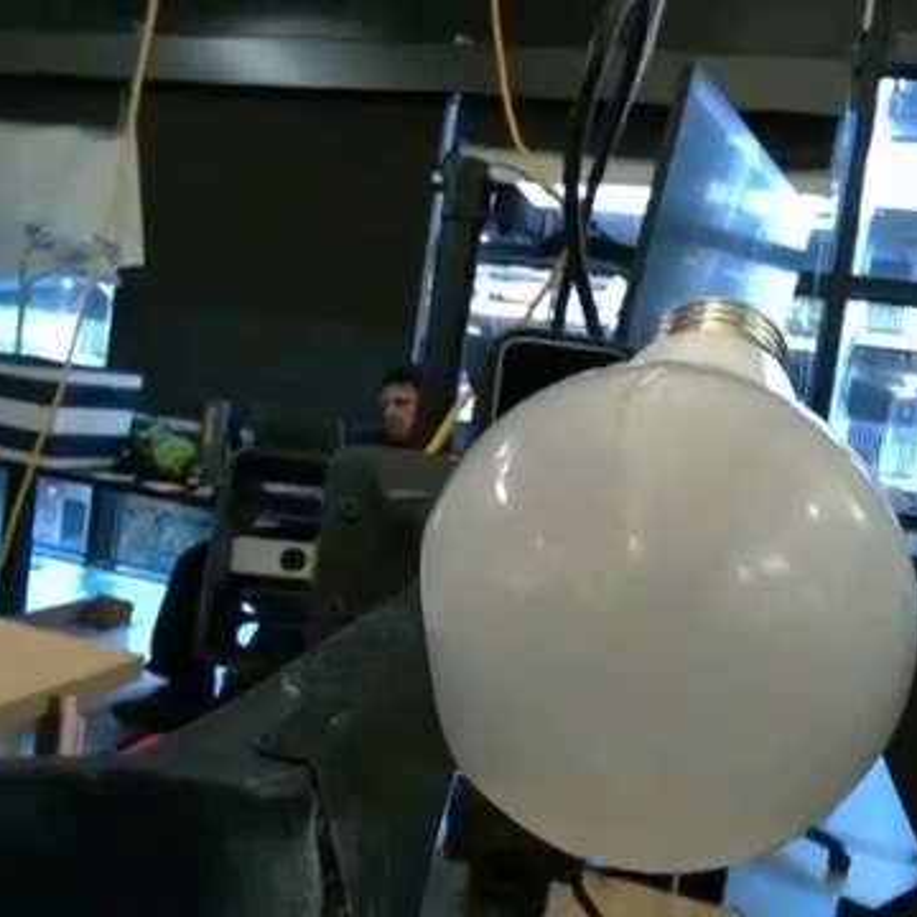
[request] Width of the bulb near (671, 582) please.
[reply] about 5.3 cm
[request] Estimate the camera's range to the bulb near (671, 582).
[reply] about 8.0 cm
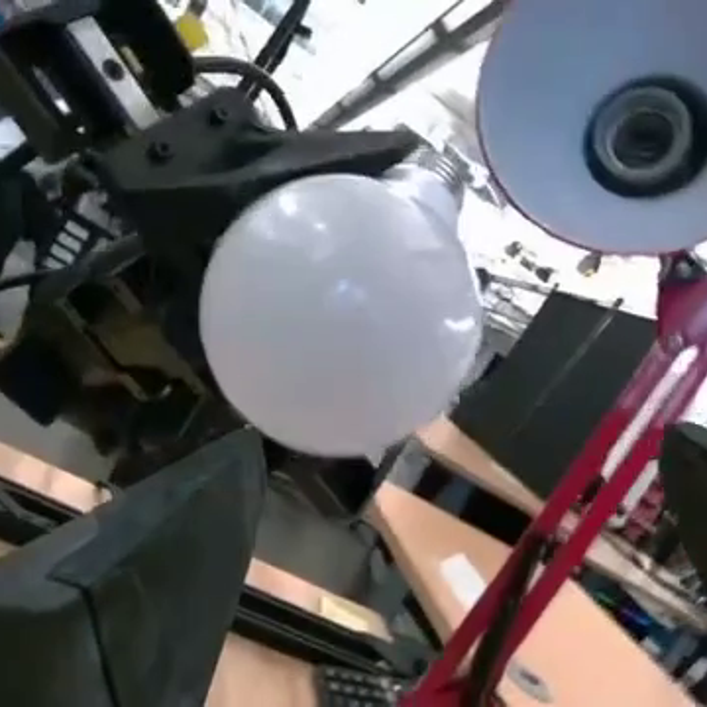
[request] Estimate the camera's range to the bulb near (342, 315).
[reply] about 12.2 cm
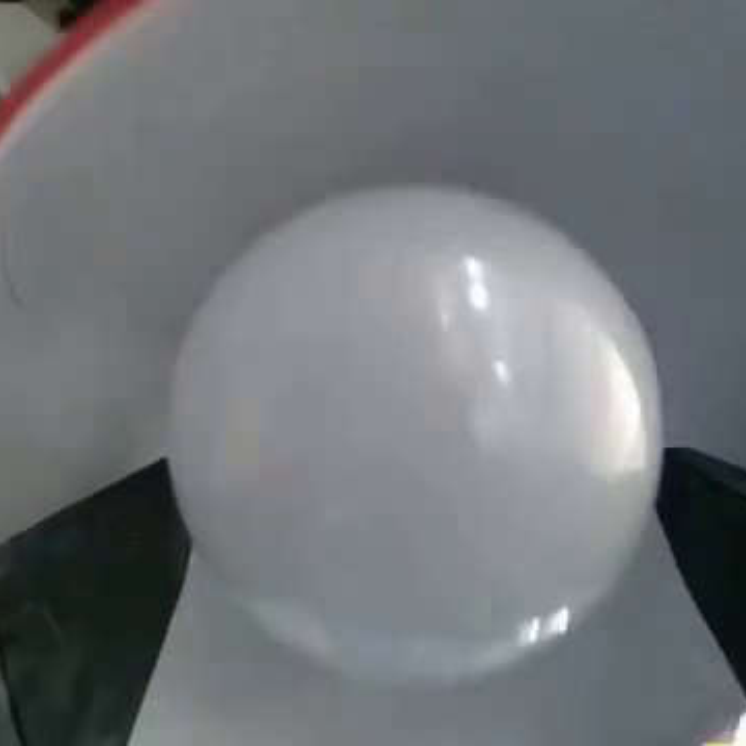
[request] Estimate the camera's range to the bulb near (415, 438).
[reply] about 7.5 cm
